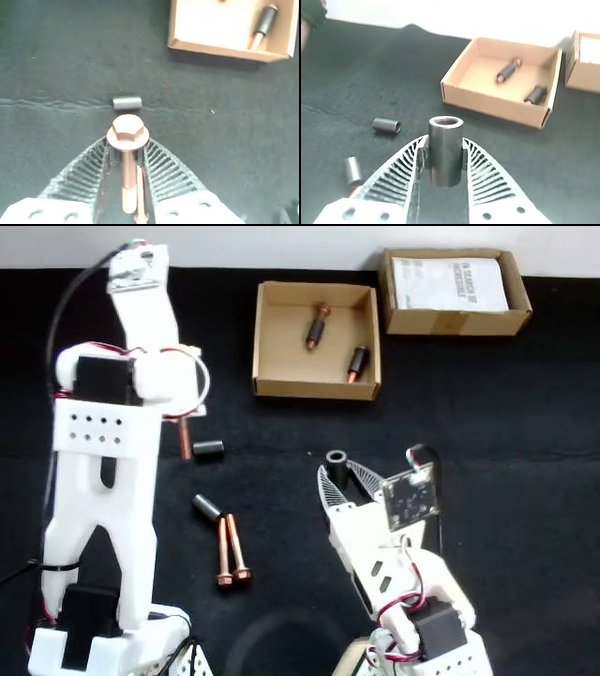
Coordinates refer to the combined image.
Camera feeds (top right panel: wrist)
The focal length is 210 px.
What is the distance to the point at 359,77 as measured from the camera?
395 millimetres

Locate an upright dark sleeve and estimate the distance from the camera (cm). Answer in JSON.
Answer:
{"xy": [446, 149], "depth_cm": 11.9}

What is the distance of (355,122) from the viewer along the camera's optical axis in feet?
1.036

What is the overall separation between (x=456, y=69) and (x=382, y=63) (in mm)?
174

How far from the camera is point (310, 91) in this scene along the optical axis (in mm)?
376

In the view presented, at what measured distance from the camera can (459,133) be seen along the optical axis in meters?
0.119

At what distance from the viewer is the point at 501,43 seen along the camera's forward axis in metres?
0.391

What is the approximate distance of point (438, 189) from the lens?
9.74 inches

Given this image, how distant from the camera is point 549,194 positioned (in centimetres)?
23.3

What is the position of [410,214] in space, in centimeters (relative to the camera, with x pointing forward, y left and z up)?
(7.9, 1.4, -3.9)

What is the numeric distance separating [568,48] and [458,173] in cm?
38.1

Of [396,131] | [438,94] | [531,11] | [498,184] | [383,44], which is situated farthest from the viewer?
[383,44]

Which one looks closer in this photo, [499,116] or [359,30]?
[499,116]

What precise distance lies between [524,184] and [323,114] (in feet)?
1.001

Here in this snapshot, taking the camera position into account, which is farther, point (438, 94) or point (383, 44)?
point (383, 44)

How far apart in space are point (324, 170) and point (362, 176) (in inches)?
2.12

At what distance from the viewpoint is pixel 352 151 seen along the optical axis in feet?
0.919

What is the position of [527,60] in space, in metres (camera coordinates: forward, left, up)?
(0.387, -0.143, 0.088)
